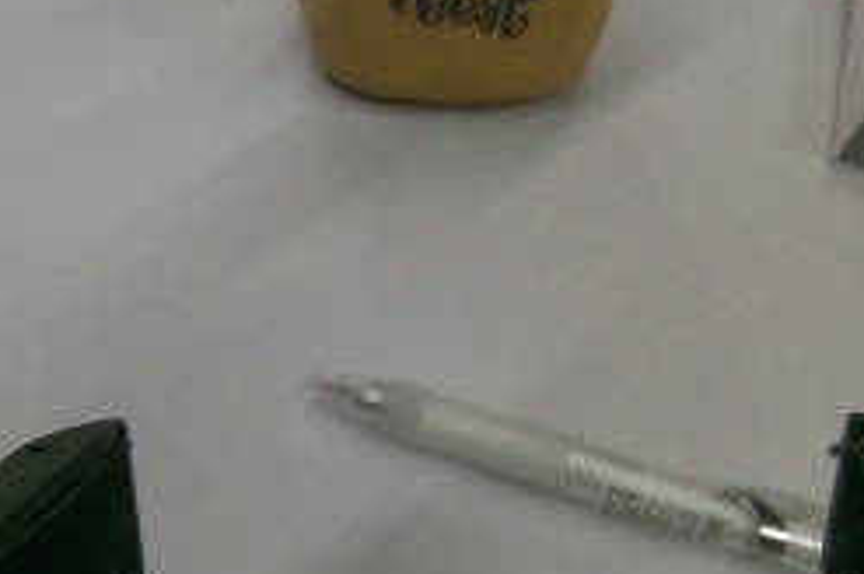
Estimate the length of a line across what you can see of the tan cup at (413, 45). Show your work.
True size: about 7.4 cm
Edge pixels: (313, 45), (596, 45)
Apparent size = 596 - 313 = 283 px
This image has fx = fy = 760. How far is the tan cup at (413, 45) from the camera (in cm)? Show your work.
Distance = focal length * true size / apparent size = 760 * 7.4 / 283 = 19.9 cm
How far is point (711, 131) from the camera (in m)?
0.209
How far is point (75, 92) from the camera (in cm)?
20.6
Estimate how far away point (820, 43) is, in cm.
22.9
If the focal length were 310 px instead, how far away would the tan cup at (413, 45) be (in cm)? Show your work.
Distance = focal length * true size / apparent size = 310 * 7.4 / 283 = 8.1 cm
